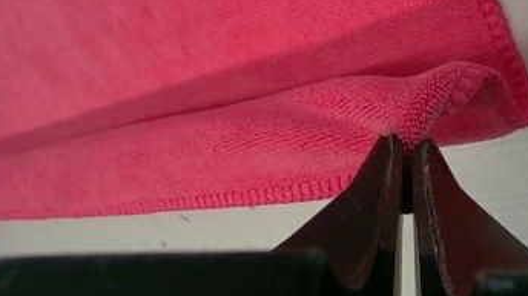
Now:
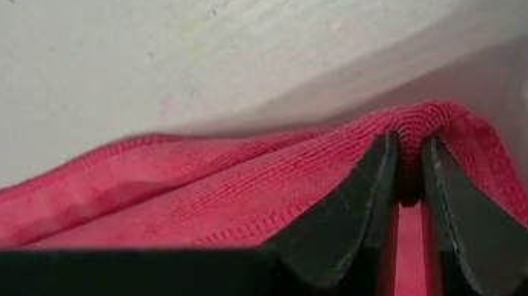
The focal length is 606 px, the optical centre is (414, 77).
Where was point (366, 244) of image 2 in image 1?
on the gripper
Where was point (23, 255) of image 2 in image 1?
on the gripper
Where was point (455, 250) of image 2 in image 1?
on the gripper
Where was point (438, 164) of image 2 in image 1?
on the gripper
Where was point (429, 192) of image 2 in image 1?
on the gripper
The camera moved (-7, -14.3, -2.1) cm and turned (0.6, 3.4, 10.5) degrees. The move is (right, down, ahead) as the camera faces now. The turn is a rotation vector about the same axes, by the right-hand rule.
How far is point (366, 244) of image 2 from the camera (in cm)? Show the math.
Same point in image 1: it moves with the camera, so can't triangulate
Depth by eye ≈ 8.5 cm
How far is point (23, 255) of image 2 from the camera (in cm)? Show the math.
Same point in image 1: it moves with the camera, so can't triangulate
Depth by eye ≈ 3.4 cm
